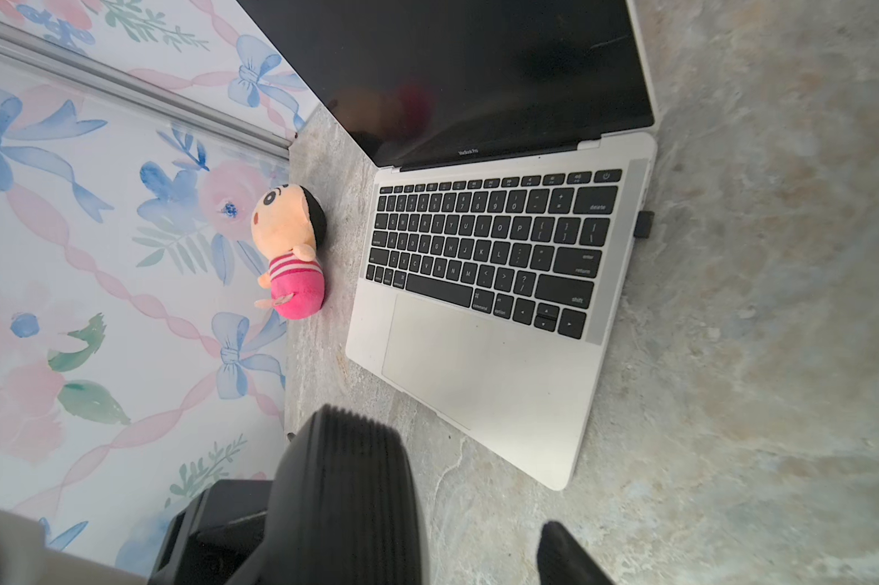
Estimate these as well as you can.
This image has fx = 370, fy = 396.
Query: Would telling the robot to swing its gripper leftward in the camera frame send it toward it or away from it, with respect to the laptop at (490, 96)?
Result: away from it
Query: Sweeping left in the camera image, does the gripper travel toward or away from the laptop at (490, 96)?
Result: away from
